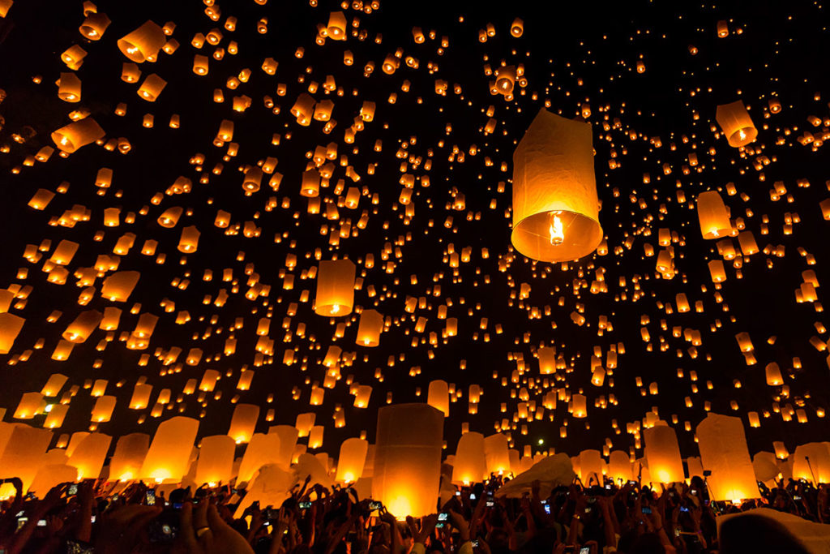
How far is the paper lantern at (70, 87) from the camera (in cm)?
579.3
